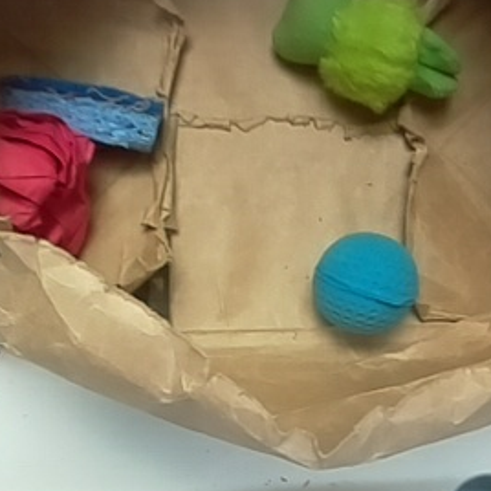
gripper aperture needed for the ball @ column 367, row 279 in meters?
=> 0.039 metres.
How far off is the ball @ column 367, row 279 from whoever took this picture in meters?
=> 0.223 metres.
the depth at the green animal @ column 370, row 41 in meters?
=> 0.224 metres.
